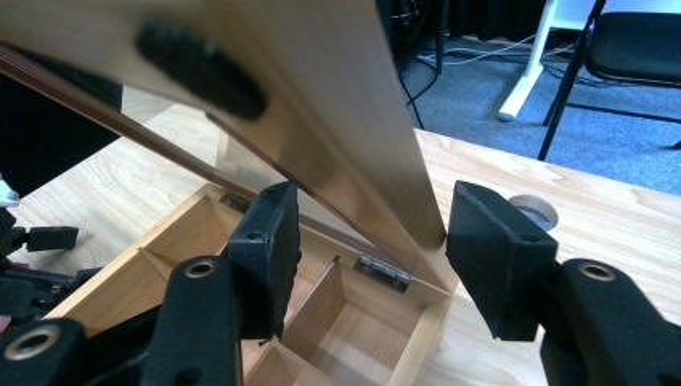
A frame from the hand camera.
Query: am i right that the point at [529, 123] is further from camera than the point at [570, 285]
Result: Yes.
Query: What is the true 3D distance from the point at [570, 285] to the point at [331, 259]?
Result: About 7.9 inches.
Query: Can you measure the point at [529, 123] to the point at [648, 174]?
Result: About 16.8 inches.
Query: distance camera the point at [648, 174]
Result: About 45.2 inches.
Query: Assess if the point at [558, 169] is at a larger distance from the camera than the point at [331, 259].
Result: Yes.
